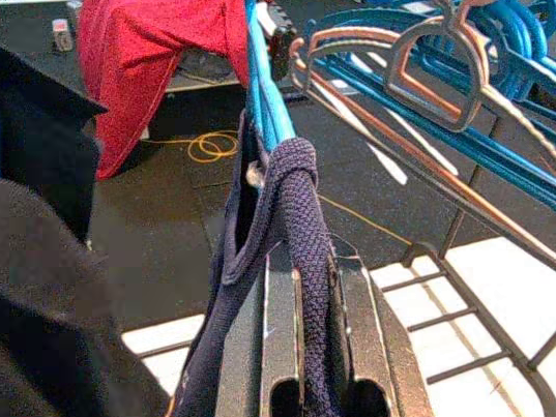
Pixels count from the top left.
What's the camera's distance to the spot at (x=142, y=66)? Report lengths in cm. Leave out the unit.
108.2
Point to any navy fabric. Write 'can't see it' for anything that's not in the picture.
(x=300, y=202)
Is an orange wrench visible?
nope
